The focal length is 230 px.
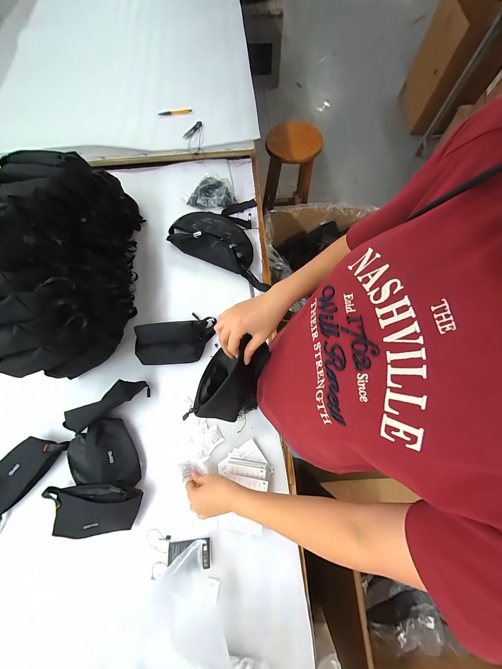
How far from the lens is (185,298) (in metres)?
0.675

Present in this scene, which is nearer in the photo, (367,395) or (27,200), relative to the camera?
(367,395)

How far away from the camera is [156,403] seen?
1.943 ft

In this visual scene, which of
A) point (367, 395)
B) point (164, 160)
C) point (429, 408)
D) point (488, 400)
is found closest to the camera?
point (488, 400)

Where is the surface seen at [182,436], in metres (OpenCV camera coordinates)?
(-0.168, 0.252, 0.557)

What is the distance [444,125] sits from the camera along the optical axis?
5.889ft

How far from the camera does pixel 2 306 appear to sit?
401mm

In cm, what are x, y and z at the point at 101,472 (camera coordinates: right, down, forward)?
(-34.0, 31.4, 51.4)

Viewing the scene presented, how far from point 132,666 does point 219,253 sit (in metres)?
0.842

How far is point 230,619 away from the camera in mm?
438

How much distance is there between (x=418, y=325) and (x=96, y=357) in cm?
63.3

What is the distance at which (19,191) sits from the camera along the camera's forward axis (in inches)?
18.58

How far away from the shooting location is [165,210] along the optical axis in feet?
2.529

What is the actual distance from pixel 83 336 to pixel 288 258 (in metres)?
0.904

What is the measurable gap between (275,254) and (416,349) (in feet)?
2.676

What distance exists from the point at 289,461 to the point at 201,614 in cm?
32.0

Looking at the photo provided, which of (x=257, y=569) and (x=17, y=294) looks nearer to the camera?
(x=17, y=294)

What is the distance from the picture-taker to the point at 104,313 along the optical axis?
547 mm

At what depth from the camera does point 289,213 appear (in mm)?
1018

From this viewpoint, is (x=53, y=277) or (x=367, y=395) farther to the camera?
(x=53, y=277)

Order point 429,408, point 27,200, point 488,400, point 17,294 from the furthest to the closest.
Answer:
point 27,200 > point 17,294 > point 429,408 > point 488,400

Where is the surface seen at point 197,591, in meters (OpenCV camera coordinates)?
(-0.107, 0.517, 0.452)

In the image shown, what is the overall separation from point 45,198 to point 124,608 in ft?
2.810
